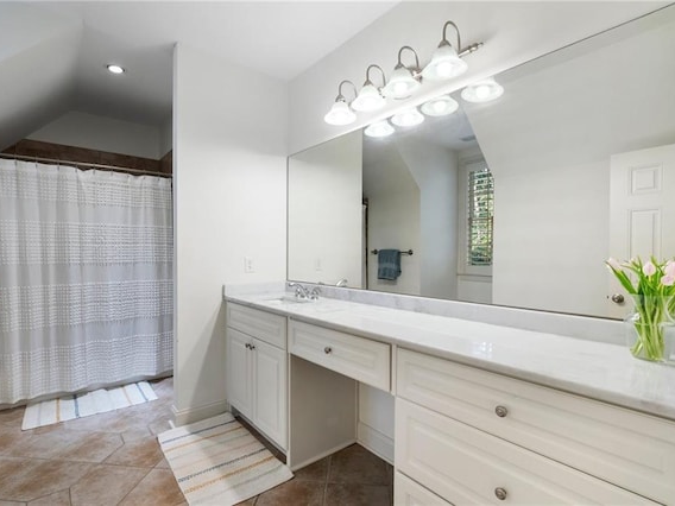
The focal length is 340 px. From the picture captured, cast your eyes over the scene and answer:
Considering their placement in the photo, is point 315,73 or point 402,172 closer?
point 402,172

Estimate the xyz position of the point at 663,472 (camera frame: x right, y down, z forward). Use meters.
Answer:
(0.66, 0.45, 0.71)

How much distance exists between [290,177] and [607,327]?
2.17 m

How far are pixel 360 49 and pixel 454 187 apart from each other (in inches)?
43.4

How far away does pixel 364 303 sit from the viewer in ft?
6.89

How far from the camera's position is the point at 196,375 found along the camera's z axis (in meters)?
2.26

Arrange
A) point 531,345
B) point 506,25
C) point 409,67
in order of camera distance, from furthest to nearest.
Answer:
1. point 409,67
2. point 506,25
3. point 531,345

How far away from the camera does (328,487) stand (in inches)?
65.7

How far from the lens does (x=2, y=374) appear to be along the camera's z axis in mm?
2293

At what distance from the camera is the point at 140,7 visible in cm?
183

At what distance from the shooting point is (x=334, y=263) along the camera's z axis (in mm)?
2419

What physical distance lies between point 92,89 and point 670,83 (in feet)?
12.0

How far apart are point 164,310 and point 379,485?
7.48 ft

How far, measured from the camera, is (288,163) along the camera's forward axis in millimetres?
2709

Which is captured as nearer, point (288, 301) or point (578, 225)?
point (578, 225)

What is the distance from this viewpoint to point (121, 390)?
107 inches

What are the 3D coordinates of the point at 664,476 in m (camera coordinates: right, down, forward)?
(0.66, 0.46, 0.71)

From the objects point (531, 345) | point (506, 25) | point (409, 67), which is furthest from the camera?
point (409, 67)

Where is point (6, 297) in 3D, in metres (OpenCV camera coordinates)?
(-2.36, 0.32, 2.31)

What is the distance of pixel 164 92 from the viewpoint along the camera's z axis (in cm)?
284

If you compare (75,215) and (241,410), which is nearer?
(241,410)

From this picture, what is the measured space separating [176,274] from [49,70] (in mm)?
1564

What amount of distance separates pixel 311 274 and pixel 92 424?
178 cm
